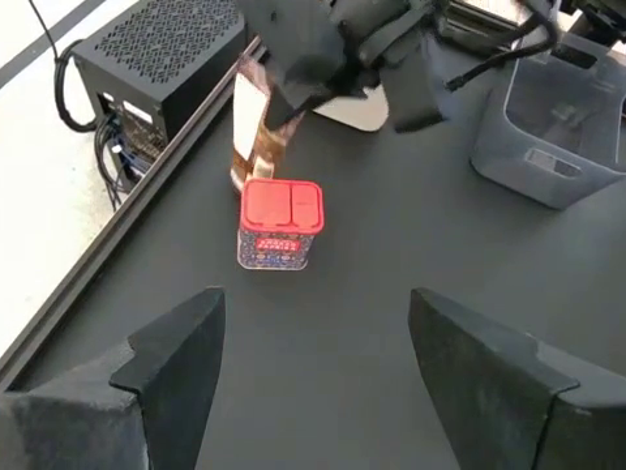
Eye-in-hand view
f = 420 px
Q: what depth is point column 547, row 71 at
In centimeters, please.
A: 56.0
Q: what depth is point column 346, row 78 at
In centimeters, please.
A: 29.9
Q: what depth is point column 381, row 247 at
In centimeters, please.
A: 43.4
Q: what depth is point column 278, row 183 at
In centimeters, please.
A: 34.6
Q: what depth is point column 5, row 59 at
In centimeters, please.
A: 149.9
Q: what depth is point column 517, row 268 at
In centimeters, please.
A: 45.3
